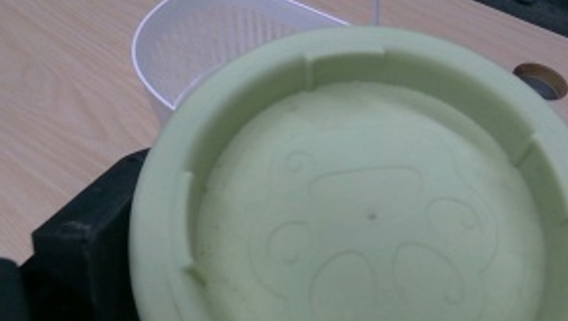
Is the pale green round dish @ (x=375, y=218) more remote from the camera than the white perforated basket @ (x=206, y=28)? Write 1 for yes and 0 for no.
0

